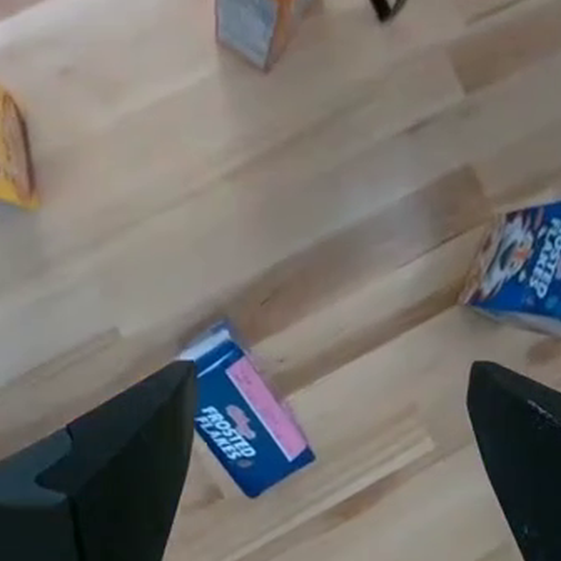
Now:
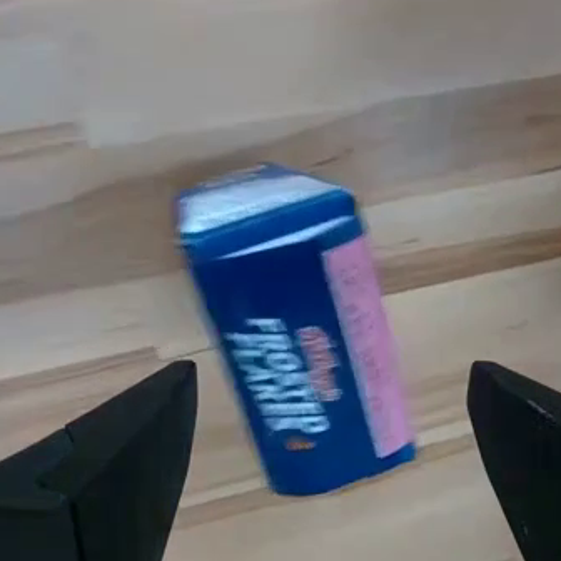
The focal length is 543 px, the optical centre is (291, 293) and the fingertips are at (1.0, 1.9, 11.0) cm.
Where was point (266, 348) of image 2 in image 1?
[213, 420]
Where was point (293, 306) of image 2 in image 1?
[223, 396]
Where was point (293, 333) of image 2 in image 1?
[223, 410]
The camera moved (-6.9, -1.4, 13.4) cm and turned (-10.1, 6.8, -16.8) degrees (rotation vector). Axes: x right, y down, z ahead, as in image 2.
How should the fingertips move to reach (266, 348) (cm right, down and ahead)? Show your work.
Same point in image 1: (213, 420)
Lens distortion: small
With the camera's turn undone = (213, 420) rotated by (10.1, -6.8, 16.8) degrees = (129, 288)
Disparity in x = 129 - 266 = -137 px
Pixels from centre = 129 - 291 = -162 px
Depth = (focal length * move right - pixels from centre * move ahead) / disparity = (543 * (-6.9) - (-162) * 13.4) / (-137) = (-3746.7 - (-2170.8)) / (-137) = -1575.9 / (-137) = 11.5 cm
Right of the camera = (x - centre x) * depth / focal length = (266 - 291) * 11.5 / 543 = -0.5 cm
Down from the camera = (y - centre y) * depth / focal length = (348 - 293) * 11.5 / 543 = 1.2 cm
Offset = (right, down, depth) - fingertips = (-0.5, 1.2, 11.5) - (1.0, 1.9, 11.0) = (-1.5, -0.7, 0.5) cm
Would closing now pinch that exact spot? maybe
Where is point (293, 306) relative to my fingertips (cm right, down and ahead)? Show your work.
Same point in image 1: (223, 396)
Lens distortion: small
With the camera's turn undone = (223, 396) rotated by (10.1, -6.8, 16.8) degrees = (145, 268)
Disparity in x = 145 - 293 = -148 px
Pixels from centre = 145 - 291 = -146 px
Depth = (focal length * move right - pixels from centre * move ahead) / disparity = (543 * (-6.9) - (-146) * 13.4) / (-148) = (-3746.7 - (-1956.4)) / (-148) = -1790.3 / (-148) = 12.1 cm
Right of the camera = (x - centre x) * depth / focal length = (293 - 291) * 12.1 / 543 = 0.0 cm
Down from the camera = (y - centre y) * depth / focal length = (306 - 293) * 12.1 / 543 = 0.3 cm
Offset = (right, down, depth) - fingertips = (0.0, 0.3, 12.1) - (1.0, 1.9, 11.0) = (-1.0, -1.6, 1.1) cm
Would closing now pinch that exact spot? no
